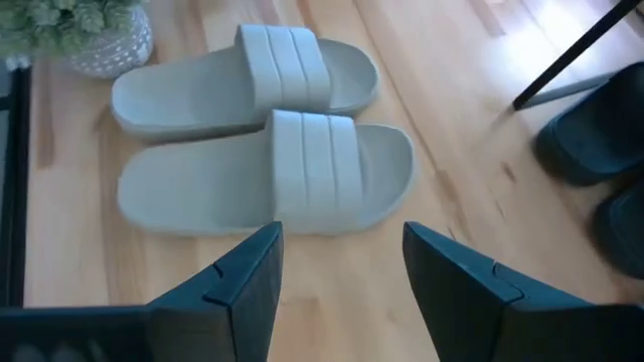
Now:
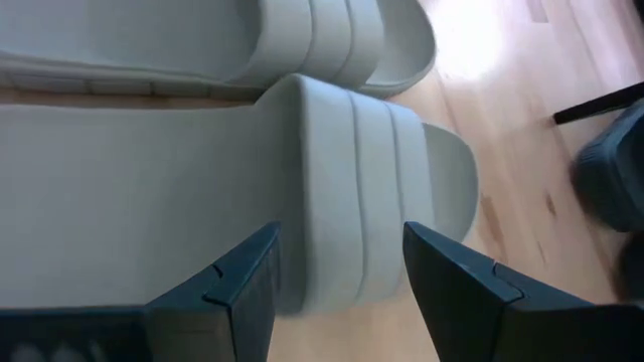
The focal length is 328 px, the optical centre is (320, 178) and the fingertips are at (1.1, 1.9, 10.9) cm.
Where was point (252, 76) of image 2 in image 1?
[258, 116]
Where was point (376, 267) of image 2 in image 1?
[315, 210]
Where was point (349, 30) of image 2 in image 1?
[304, 81]
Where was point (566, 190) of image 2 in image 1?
[526, 160]
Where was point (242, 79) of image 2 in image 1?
[254, 118]
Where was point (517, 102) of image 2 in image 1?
[470, 99]
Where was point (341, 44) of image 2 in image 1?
[301, 89]
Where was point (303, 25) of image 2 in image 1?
[276, 82]
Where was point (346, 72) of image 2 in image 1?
[312, 105]
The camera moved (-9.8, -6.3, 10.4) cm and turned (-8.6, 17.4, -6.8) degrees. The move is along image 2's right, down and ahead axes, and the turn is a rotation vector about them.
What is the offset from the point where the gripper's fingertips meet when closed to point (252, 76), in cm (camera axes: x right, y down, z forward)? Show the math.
Same point in image 1: (258, 116)
Lens distortion: small
With the camera's turn undone = (258, 116) rotated by (8.6, -17.4, 6.8) degrees = (152, 38)
Shift in x = 152 − 252 = -100 px
Pixels from centre = 152 − 320 = -168 px
Depth = (focal length × move right − pixels from centre × move ahead) / shift = (328 × (-9.8) − (-168) × 10.4) / (-100) = (-3214.4 − (-1747.2)) / (-100) = -1467.2 / (-100) = 14.7 cm
Right of the camera = (x − centre x) × depth / focal length = (252 − 320) × 14.7 / 328 = -3.0 cm
Down from the camera = (y − centre y) × depth / focal length = (76 − 178) × 14.7 / 328 = -4.6 cm
From the fingertips = (right, down, depth) − fingertips = (-3.0, -4.6, 14.7) − (1.1, 1.9, 10.9) = (-4.1, -6.5, 3.8) cm
Is that point where the fingertips would close? no
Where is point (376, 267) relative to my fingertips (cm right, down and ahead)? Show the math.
Same point in image 1: (315, 210)
Lens distortion: small
With the camera's turn undone = (315, 210) rotated by (8.6, -17.4, 6.8) degrees = (211, 154)
Shift in x = 211 − 376 = -165 px
Pixels from centre = 211 − 320 = -109 px
Depth = (focal length × move right − pixels from centre × move ahead) / shift = (328 × (-9.8) − (-109) × 10.4) / (-165) = (-3214.4 − (-1133.6)) / (-165) = -2080.8 / (-165) = 12.6 cm
Right of the camera = (x − centre x) × depth / focal length = (376 − 320) × 12.6 / 328 = 2.2 cm
Down from the camera = (y − centre y) × depth / focal length = (267 − 178) × 12.6 / 328 = 3.4 cm
From the fingertips = (right, down, depth) − fingertips = (2.2, 3.4, 12.6) − (1.1, 1.9, 10.9) = (1.1, 1.5, 1.7) cm
Is that point where the fingertips would close? no
